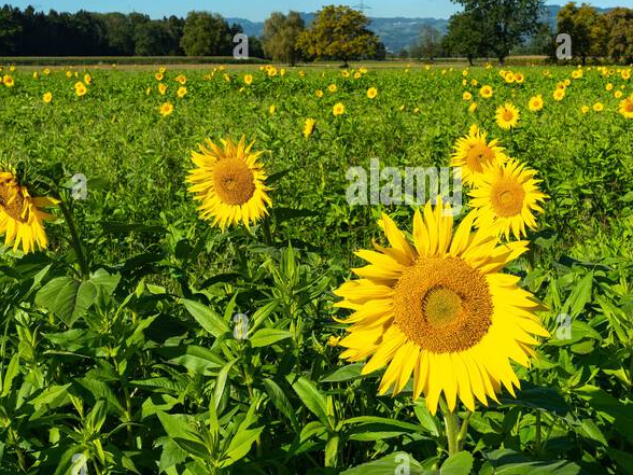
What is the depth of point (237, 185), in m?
3.613
